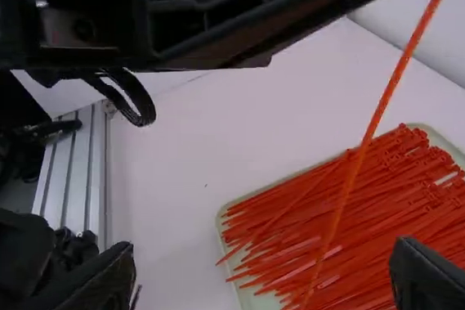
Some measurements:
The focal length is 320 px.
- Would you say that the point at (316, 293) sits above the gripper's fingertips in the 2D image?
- No
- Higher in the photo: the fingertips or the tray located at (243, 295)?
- The fingertips
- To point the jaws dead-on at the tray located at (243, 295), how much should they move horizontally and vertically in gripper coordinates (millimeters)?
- Left by 26 mm, down by 278 mm
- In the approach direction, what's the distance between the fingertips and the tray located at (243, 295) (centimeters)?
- Approx. 20 cm
